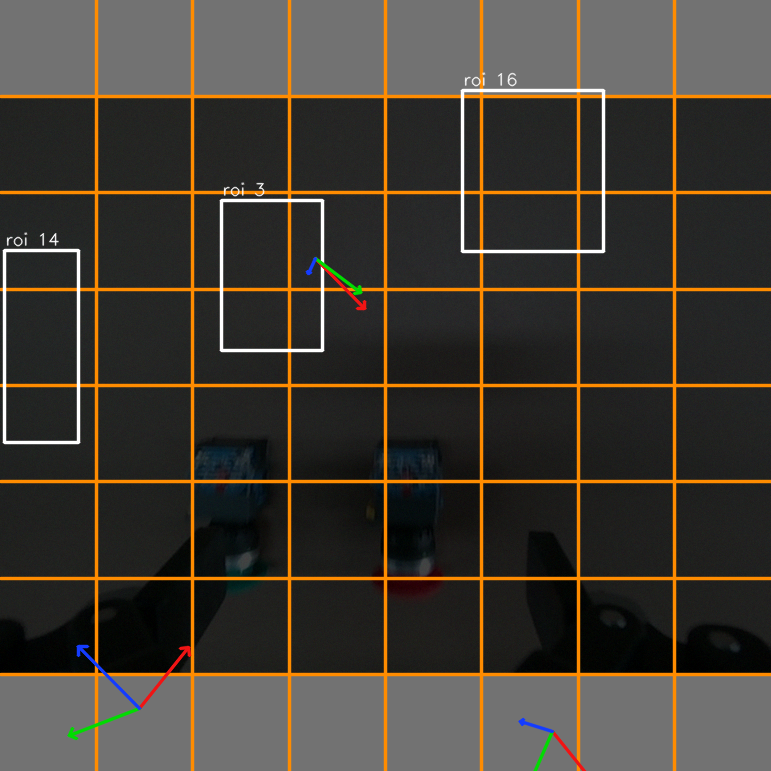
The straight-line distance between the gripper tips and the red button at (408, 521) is ten centimetres.
